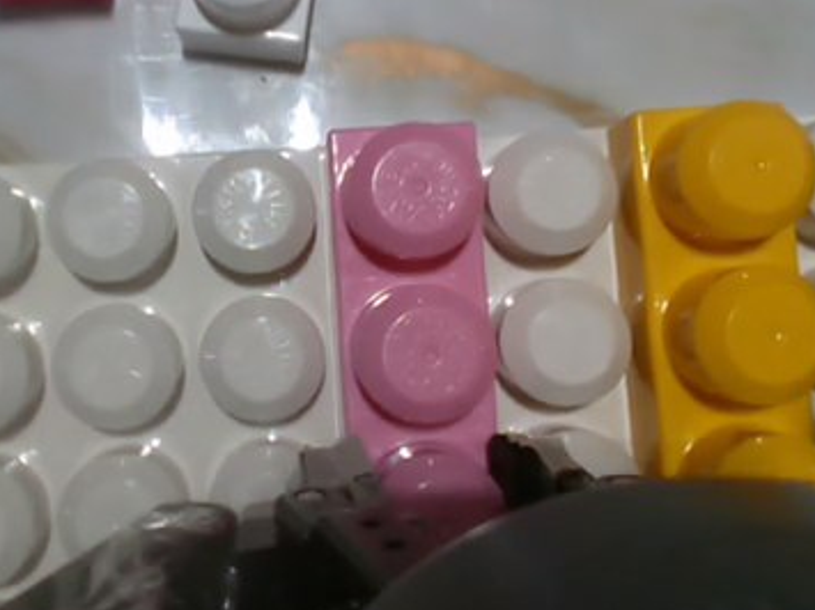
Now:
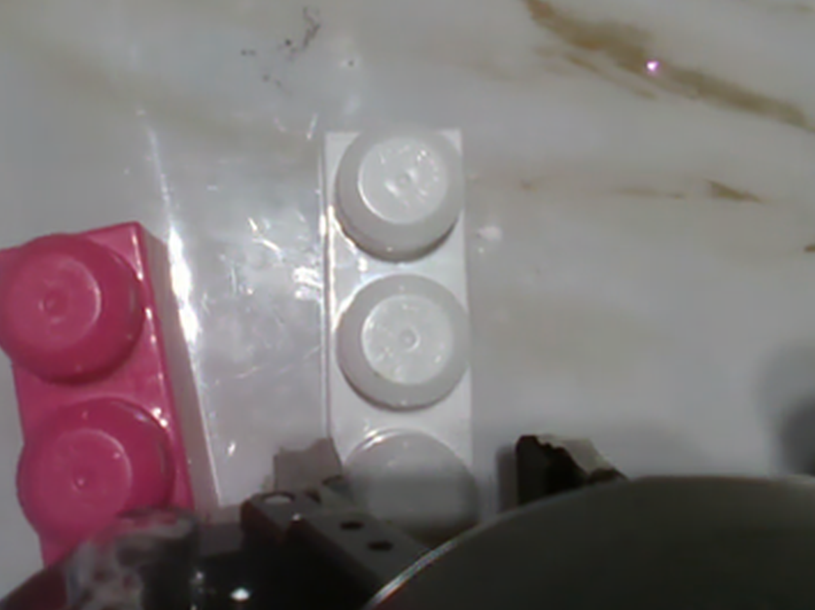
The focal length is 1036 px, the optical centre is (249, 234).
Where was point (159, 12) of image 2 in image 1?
out of view
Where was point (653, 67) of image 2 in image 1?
out of view
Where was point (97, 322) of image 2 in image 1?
out of view
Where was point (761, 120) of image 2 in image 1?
out of view
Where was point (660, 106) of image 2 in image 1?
out of view
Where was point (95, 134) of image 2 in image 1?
out of view
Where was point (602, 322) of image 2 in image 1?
out of view
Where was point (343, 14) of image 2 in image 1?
out of view
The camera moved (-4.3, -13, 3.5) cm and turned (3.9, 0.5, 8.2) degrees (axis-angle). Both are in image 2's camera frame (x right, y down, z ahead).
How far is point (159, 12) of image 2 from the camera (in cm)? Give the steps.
Match in image 1: out of view, so can't triangulate
Depth by eye ≈ 25.6 cm
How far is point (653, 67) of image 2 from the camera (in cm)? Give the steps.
Match in image 1: out of view, so can't triangulate
Depth by eye ≈ 24.9 cm
